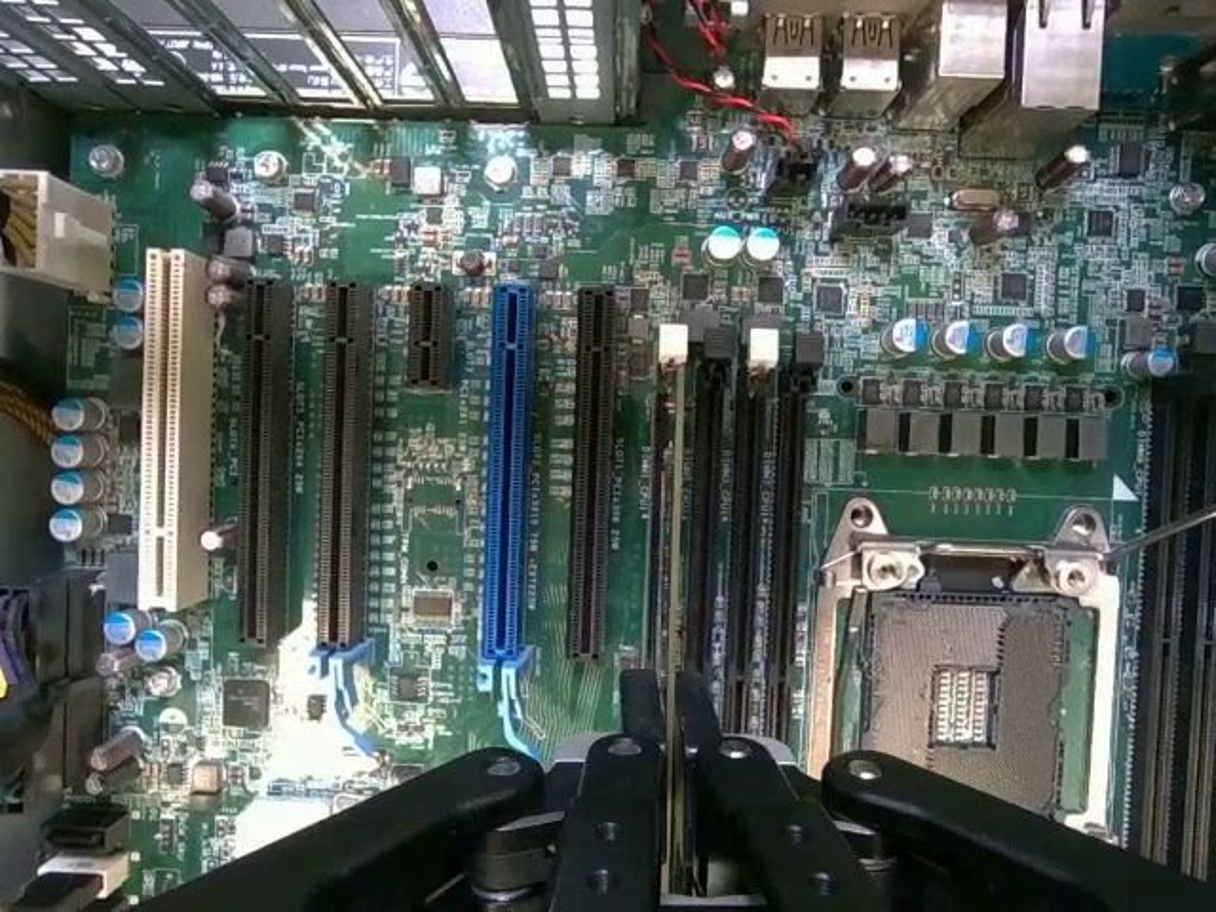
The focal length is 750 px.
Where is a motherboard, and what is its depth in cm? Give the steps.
Pixel: (546, 409)
Opposite edges: (102, 505), (1145, 486)
Apparent size = √((1145 - 102)² + (505 - 486)²) = 1043 px
Actual size ≈ 26.4 cm
Depth = focal length × actual size / apparent size = 750 × 26.4 / 1043 = 19.0 cm
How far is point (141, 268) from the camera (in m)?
0.189
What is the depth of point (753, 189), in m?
0.186
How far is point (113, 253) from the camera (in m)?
0.188
